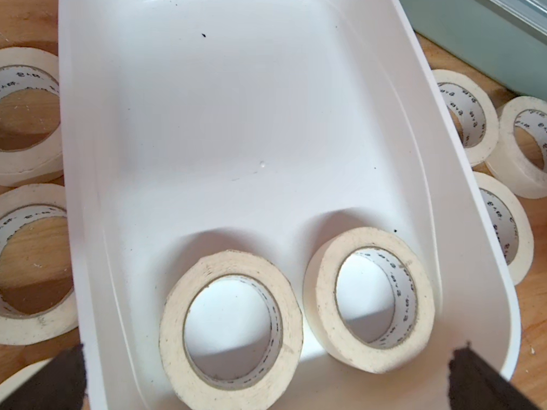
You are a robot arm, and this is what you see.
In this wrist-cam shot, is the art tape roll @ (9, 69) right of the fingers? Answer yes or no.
no
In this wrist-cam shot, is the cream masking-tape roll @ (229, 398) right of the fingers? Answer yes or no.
no
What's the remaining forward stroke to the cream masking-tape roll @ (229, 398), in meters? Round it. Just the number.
0.10
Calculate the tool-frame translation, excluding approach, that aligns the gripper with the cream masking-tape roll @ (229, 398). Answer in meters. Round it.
left: 0.02; down: 0.18
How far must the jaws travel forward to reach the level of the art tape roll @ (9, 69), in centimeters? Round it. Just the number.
27
